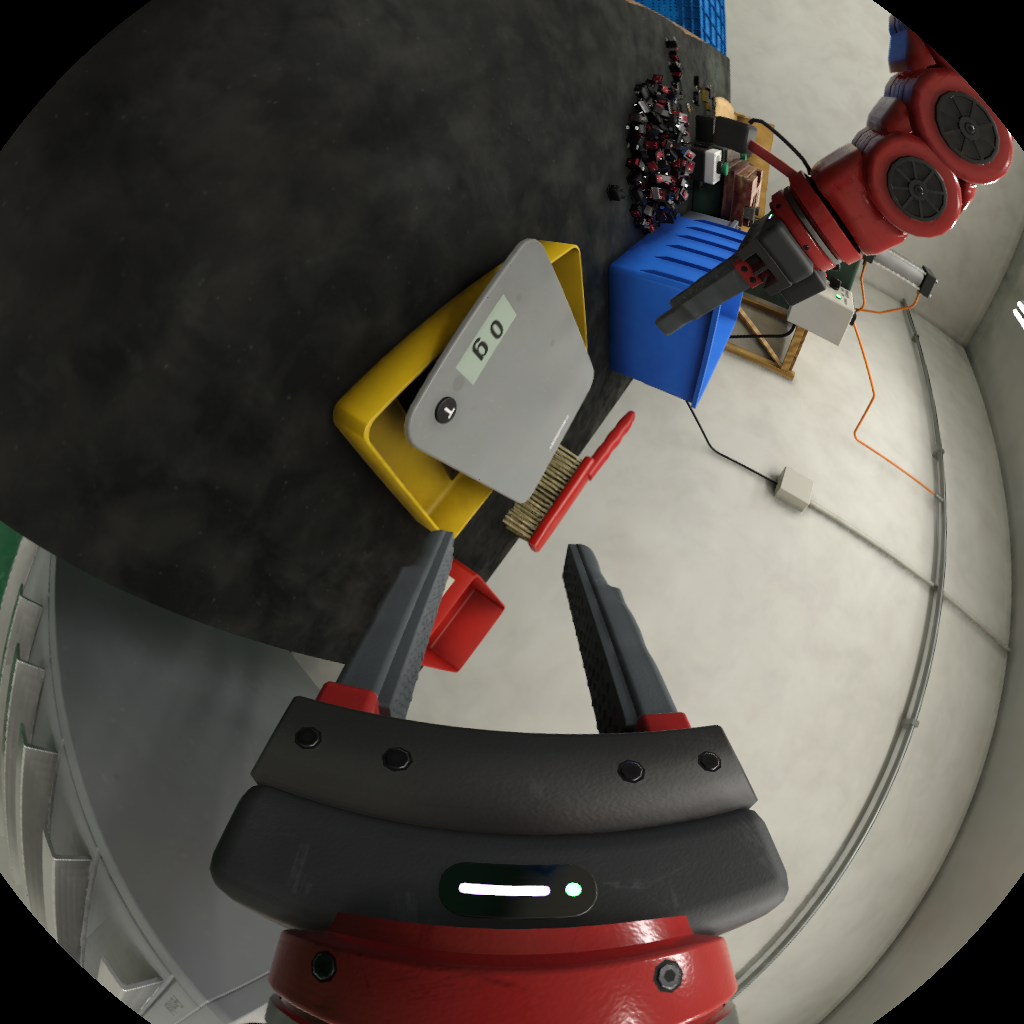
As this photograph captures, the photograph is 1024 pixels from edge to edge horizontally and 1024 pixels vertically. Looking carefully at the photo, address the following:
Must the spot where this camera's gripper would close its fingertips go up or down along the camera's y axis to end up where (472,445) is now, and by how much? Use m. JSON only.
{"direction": "up", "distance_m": 0.068}

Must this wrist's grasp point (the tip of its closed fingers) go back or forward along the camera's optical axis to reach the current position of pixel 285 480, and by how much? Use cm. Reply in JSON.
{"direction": "forward", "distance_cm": 5.3}

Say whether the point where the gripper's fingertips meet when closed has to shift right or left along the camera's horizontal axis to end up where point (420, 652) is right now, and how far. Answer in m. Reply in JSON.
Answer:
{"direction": "left", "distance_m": 0.025}

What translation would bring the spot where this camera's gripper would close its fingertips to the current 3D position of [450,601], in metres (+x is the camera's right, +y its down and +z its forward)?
(-0.063, 0.075, 0.216)

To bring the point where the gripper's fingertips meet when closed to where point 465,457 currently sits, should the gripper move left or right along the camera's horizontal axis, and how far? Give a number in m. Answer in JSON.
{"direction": "left", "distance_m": 0.033}

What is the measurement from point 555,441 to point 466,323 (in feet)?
0.67

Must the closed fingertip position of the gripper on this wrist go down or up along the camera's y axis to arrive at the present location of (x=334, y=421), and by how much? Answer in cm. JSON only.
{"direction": "up", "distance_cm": 7.9}

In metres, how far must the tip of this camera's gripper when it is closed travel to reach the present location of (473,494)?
0.21

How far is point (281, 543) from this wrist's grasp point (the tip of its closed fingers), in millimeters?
180

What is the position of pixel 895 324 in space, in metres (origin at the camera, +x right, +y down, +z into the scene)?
(2.505, -1.225, 1.314)

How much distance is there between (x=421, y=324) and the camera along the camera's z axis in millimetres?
248

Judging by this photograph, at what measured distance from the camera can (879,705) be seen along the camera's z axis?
64.6 centimetres

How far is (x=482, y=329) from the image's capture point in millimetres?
219

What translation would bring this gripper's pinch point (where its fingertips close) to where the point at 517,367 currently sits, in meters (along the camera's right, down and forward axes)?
(0.005, -0.128, 0.104)

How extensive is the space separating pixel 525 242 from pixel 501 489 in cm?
21.1

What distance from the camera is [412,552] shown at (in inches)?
15.13

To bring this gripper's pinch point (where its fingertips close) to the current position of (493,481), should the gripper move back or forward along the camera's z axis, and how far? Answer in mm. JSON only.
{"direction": "forward", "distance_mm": 158}

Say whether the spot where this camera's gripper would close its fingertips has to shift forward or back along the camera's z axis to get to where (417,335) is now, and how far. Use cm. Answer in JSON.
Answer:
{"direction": "forward", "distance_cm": 7.3}

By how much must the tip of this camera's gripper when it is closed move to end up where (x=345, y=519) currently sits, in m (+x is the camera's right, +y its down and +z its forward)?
(-0.133, -0.013, 0.117)

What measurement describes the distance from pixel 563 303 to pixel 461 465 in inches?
6.26
